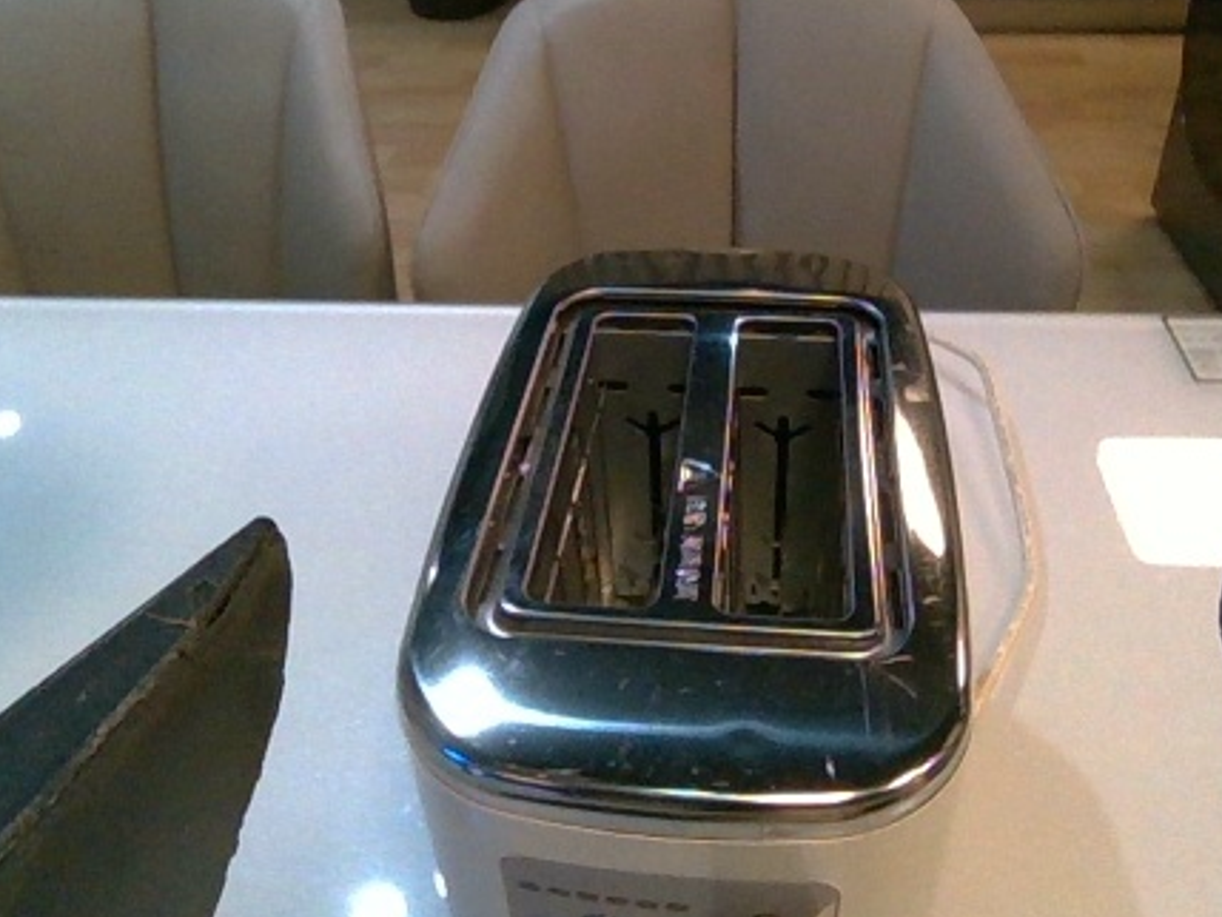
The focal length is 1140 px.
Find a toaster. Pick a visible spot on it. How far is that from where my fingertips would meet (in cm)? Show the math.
Where the fingertips would meet: at (749, 567), depth ≈ 10.0 cm
Toaster: at (682, 684), depth ≈ 28.9 cm
Forward = object depth − fingertip depth = 28.9 − 10.0 = 18.9 cm
Right of the fingertips ≈ -0.2 cm
Down from the fingertips ≈ 7.2 cm
Straight-line distance = √(forward² + right² + down²) = √(18.9² + (-0.2)² + 7.2²) = 20.2 cm
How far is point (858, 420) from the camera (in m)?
0.377
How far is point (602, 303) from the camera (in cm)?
43.7
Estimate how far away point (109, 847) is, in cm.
7.2
